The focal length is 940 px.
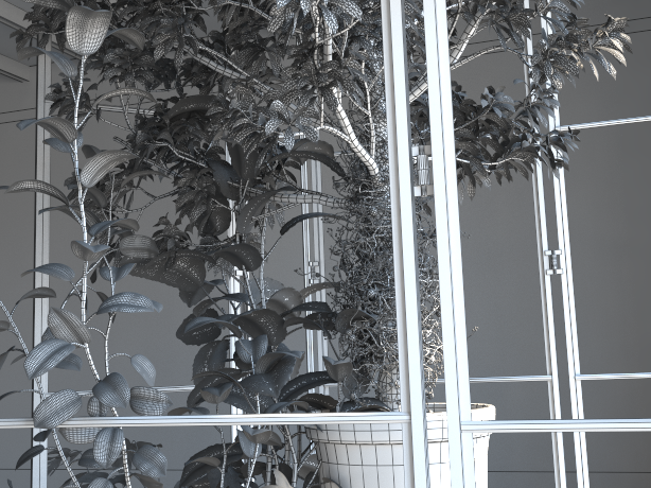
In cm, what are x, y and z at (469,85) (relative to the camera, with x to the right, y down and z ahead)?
(123, -136, 799)

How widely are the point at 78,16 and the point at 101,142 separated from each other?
7347 millimetres

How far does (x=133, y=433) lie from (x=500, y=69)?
466 centimetres

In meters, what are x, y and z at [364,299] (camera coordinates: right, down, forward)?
(0.11, 0.16, 2.80)

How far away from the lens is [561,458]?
163 inches

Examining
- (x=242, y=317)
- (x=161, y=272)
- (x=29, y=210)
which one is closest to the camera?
(x=242, y=317)

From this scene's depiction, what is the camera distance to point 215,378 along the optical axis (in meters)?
3.09

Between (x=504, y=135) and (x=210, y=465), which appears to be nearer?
(x=210, y=465)

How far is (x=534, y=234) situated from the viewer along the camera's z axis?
25.2 ft

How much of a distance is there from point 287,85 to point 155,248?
27.4 inches

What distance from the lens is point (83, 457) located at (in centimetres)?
265

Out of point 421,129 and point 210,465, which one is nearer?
point 210,465

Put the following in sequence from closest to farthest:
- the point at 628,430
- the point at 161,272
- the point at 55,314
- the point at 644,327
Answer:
the point at 628,430 → the point at 55,314 → the point at 161,272 → the point at 644,327

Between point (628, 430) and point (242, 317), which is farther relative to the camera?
point (242, 317)

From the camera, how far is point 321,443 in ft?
9.21

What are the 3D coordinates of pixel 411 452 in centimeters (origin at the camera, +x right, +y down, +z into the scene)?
(17, 42, 193)

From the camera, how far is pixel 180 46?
2719 mm

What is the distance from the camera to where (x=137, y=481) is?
8.69 m

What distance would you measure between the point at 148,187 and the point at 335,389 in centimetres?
265

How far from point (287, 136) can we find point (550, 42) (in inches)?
30.7

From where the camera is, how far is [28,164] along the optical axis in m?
9.48

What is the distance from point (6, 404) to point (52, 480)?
0.89 metres

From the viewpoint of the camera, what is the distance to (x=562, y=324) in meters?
7.53
